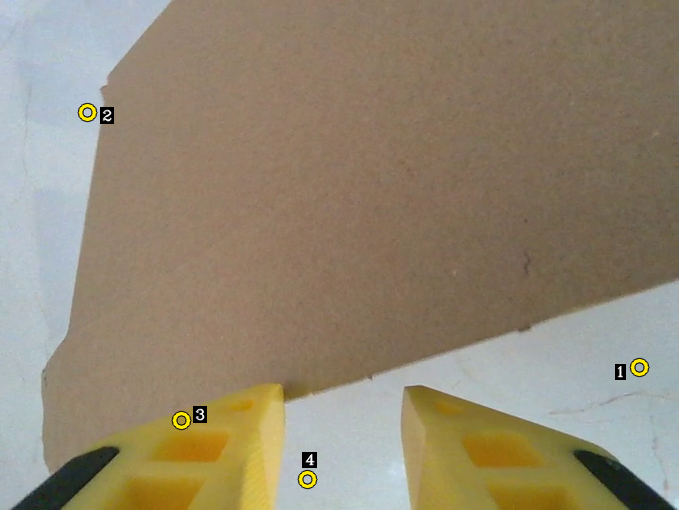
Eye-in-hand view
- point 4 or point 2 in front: point 4
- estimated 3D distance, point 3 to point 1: 17 centimetres
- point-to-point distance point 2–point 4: 33 centimetres
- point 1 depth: 16 centimetres
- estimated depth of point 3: 7 centimetres
